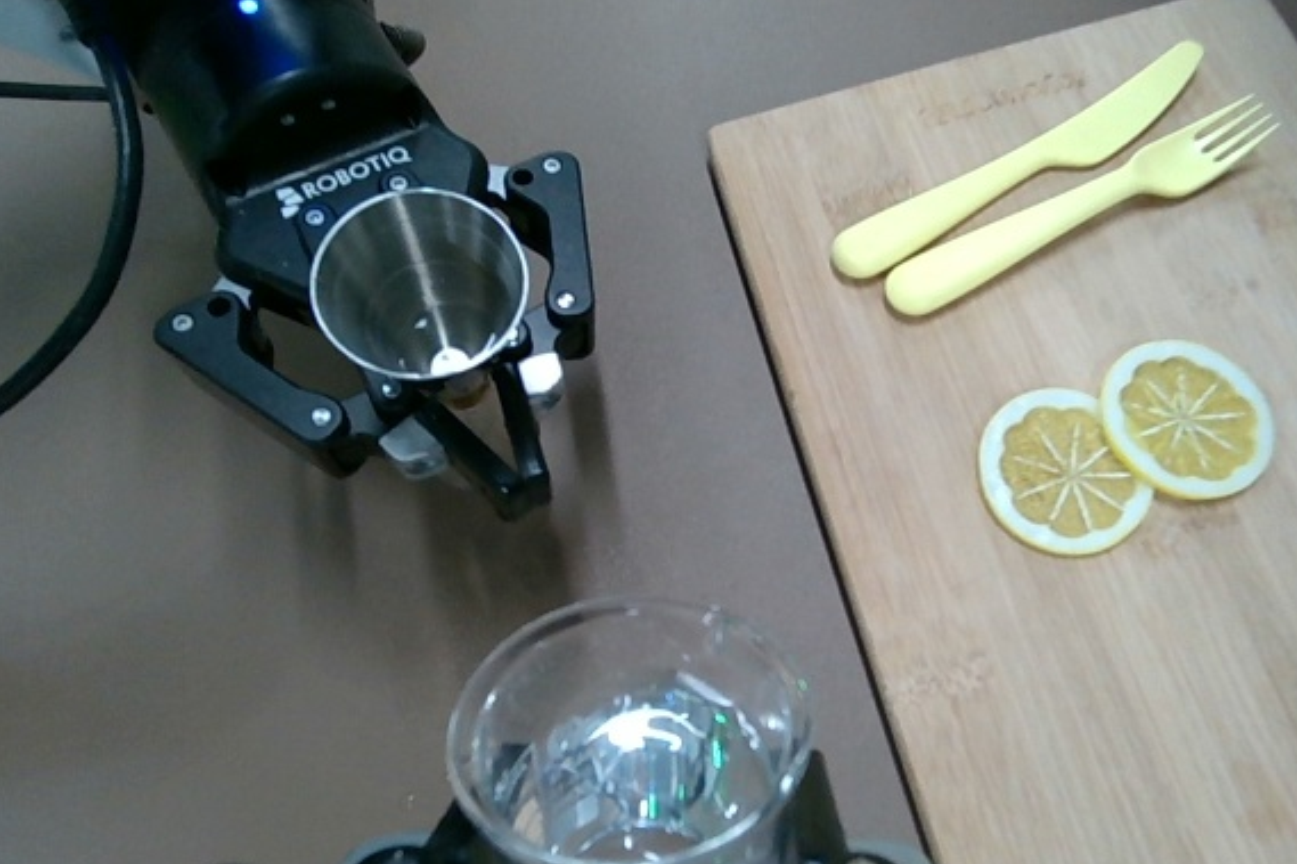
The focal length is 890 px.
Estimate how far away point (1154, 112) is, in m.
0.33
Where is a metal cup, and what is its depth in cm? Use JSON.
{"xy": [420, 276], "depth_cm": 21.4}
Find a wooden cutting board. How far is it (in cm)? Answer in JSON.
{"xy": [1179, 723], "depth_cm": 26.8}
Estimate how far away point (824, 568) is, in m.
0.31
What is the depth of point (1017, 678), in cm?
27.7
